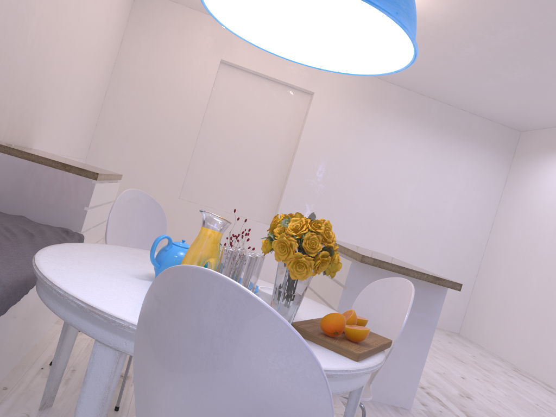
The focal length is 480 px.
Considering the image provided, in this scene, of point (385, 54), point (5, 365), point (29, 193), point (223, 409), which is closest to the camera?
point (223, 409)

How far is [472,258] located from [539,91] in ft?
8.12

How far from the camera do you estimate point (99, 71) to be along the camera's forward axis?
504 cm

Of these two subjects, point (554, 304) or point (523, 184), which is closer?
point (554, 304)

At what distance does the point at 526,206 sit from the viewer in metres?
6.13

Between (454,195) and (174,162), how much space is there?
374cm

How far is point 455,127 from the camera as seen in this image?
6485 mm

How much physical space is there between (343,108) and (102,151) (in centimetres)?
301

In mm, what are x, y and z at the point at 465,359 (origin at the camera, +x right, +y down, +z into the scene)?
(1963, 1582, 5054)

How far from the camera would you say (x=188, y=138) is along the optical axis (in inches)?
231

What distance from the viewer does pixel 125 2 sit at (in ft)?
17.3

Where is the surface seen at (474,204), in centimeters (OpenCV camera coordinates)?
(269, -6, 661)

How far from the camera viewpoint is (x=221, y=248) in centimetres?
601

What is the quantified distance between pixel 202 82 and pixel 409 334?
4.08 meters

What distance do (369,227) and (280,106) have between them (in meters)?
1.96

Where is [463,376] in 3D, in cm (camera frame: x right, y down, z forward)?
(164, 149, 426)

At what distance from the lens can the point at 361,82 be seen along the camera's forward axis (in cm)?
621

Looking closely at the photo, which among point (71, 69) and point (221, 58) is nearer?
point (71, 69)

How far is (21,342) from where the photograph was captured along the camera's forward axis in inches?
79.5

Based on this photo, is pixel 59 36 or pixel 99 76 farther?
pixel 99 76

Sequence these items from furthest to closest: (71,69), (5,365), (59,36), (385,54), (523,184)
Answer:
(523,184) → (71,69) → (59,36) → (5,365) → (385,54)

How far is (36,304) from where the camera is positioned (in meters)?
2.07

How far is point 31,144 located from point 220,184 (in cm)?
268
